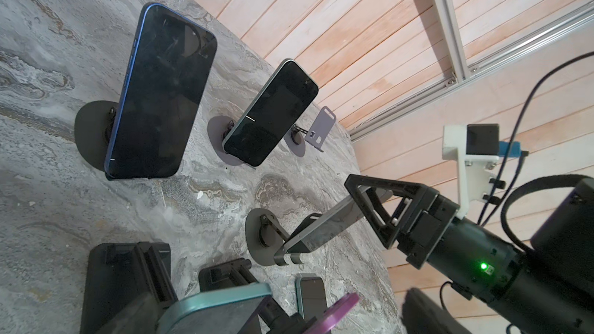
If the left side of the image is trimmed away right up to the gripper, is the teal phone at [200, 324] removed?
yes
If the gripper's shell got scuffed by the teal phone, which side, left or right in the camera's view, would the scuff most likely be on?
left
